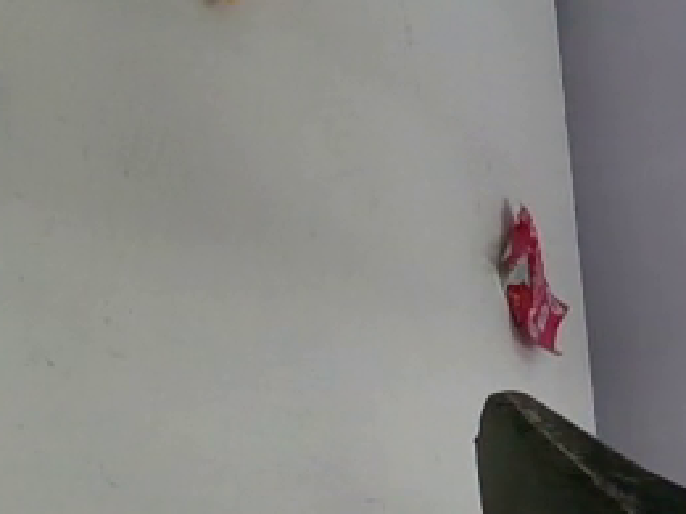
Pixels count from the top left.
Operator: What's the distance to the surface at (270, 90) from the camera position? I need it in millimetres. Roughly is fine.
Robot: 564 millimetres.
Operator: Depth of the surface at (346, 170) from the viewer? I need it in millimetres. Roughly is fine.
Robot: 614 millimetres.
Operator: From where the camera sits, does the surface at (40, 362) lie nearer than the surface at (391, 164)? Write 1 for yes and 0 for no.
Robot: 1
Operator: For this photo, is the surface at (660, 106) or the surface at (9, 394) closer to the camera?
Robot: The surface at (9, 394).
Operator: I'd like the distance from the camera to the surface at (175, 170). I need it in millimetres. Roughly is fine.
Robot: 484 millimetres.
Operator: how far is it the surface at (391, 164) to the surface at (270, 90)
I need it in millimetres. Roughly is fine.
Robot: 123 millimetres.
